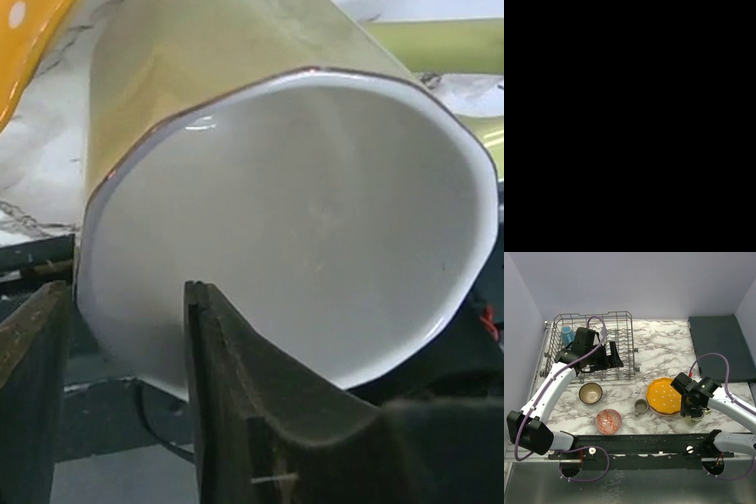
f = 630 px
The photo places the spot at (327, 252) at a depth of 0.17 meters.
A string stretched from the spot at (143, 129) to the spot at (474, 205) would measure 0.06 meters.
Between the spot at (152, 411) and the spot at (501, 369), the one that lies farther from the camera is the spot at (152, 411).
Between the spot at (143, 129) and the spot at (474, 205), the one that comes first in depth is the spot at (143, 129).
The range from the camera to the spot at (435, 351) is 0.25 meters.
